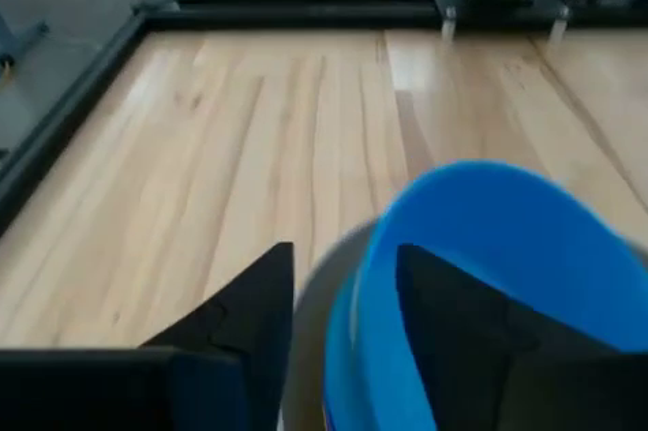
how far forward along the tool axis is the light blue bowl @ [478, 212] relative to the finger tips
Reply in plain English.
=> Only counting the approach direction, the light blue bowl is forward of the fingertip plane by 2.3 inches.
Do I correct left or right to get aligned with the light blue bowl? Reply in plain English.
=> Aligning the TCP with the light blue bowl requires a shift to the right.
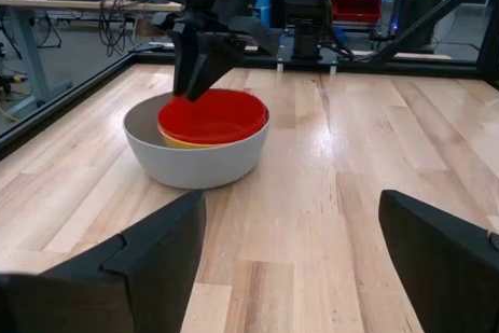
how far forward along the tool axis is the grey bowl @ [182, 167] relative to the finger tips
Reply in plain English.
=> Only counting the approach direction, the grey bowl @ [182, 167] is forward of the fingertip plane by 8.1 inches.
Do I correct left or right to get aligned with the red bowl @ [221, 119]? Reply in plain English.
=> Aligning the TCP with the red bowl @ [221, 119] requires a shift to the left.
